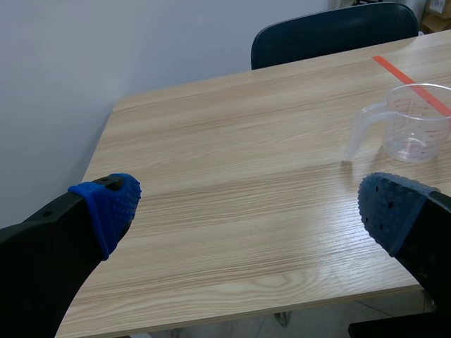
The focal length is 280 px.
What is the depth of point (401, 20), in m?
0.705
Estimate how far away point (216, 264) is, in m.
0.341
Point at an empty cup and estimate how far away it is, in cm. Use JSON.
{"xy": [412, 123], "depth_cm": 35.0}
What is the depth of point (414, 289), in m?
0.289
